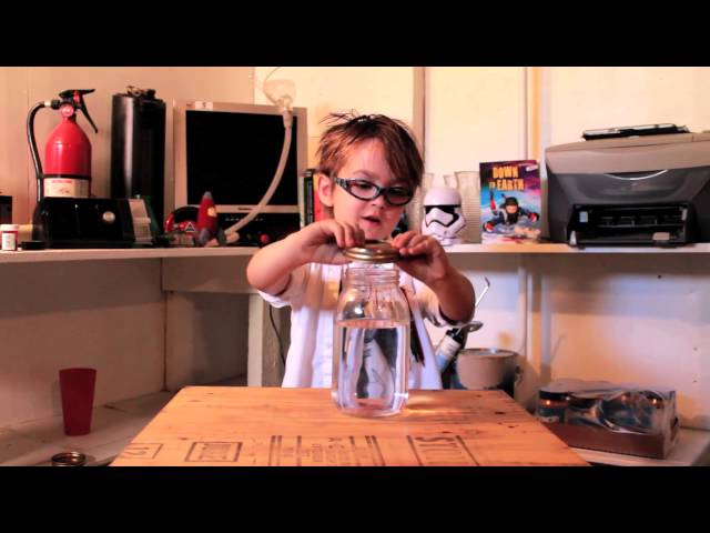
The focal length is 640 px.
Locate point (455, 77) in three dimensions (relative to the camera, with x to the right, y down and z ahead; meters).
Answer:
(0.33, -0.63, 2.14)

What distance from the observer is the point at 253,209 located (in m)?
2.08

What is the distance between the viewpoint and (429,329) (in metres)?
2.21

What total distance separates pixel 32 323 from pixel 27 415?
254 mm

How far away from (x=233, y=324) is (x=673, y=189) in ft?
5.31

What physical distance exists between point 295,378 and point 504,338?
1.14 meters

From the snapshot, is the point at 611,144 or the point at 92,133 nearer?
the point at 611,144

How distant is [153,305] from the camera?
85.9 inches

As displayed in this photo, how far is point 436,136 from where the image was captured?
2.18m

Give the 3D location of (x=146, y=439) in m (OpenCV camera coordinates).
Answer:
(-0.17, 0.14, 0.53)

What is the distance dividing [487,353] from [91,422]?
3.71ft

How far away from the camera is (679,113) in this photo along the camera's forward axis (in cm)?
176

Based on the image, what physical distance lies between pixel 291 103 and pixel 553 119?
35.7 inches

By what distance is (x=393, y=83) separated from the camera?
2.25 meters

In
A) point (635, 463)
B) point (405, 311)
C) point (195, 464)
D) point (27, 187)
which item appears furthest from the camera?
point (27, 187)

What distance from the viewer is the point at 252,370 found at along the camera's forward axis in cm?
196

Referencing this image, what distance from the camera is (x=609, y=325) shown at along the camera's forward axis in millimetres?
1888

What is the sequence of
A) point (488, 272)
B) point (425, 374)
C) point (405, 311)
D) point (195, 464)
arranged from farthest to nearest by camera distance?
point (488, 272)
point (425, 374)
point (405, 311)
point (195, 464)

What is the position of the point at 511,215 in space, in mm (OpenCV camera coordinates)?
(446, -143, 1830)

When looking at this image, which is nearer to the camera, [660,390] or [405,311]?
[405,311]

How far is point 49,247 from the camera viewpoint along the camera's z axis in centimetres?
143

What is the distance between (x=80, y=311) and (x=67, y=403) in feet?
1.12

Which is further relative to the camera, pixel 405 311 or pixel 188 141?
pixel 188 141
